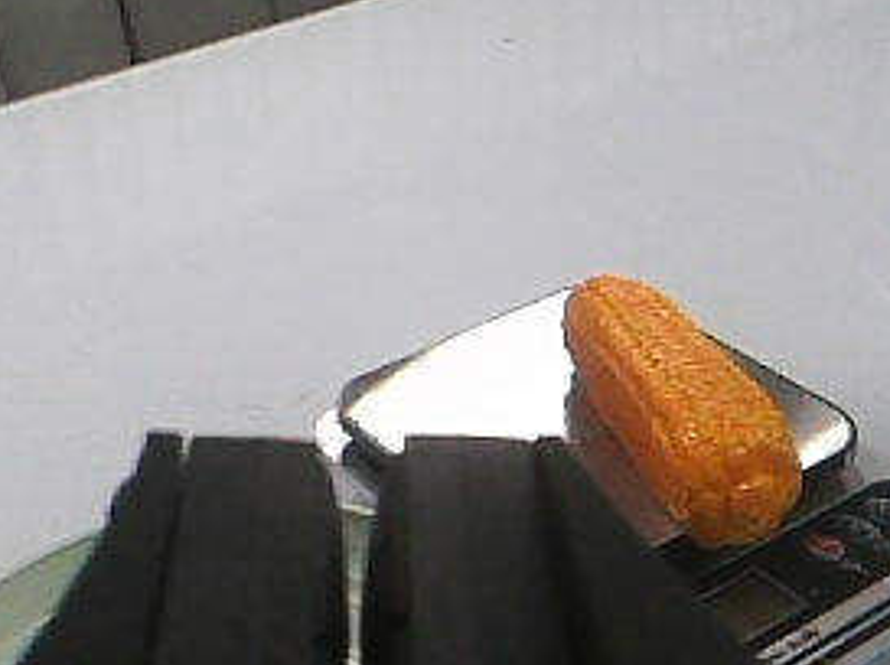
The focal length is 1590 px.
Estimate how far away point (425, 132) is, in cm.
87.4
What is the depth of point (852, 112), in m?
0.853
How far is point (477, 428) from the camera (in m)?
0.555
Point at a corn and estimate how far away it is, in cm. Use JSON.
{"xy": [696, 425], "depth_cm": 47.9}
